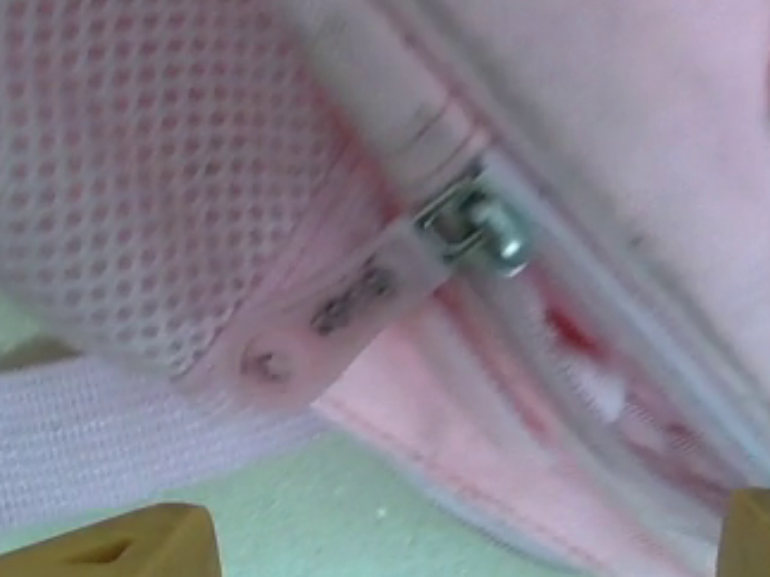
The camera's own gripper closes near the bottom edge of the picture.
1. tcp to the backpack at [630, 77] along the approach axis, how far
roughly 4.6 cm
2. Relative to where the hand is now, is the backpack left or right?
right
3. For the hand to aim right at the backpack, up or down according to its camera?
up
